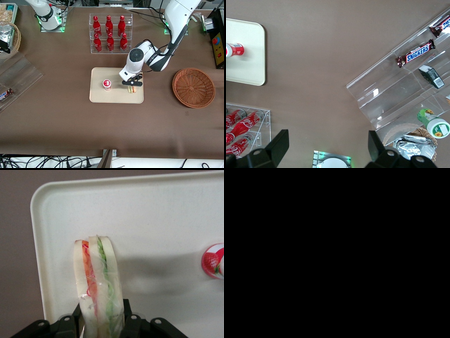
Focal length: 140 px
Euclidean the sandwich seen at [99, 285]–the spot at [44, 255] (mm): 107
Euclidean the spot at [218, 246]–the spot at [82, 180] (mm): 200
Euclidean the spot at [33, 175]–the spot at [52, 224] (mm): 69
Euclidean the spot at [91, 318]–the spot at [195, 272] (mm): 158
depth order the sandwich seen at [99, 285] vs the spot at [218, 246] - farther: spot at [218, 246]
